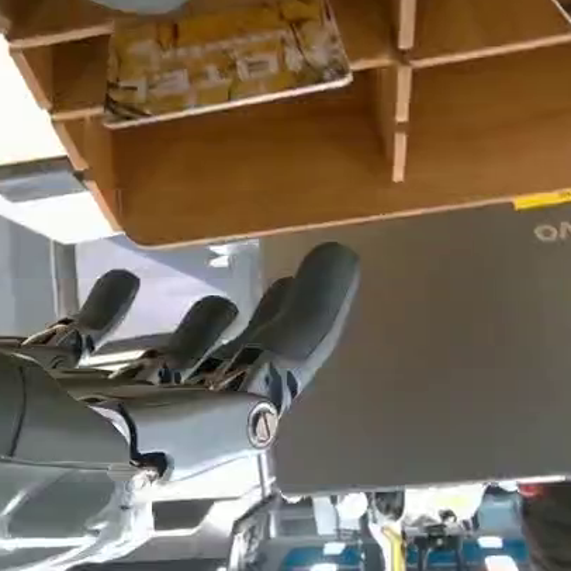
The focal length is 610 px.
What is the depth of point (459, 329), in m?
0.303
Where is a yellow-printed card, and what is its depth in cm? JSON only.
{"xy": [222, 58], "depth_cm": 14.0}
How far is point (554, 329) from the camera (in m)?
0.290
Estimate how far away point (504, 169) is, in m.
0.203
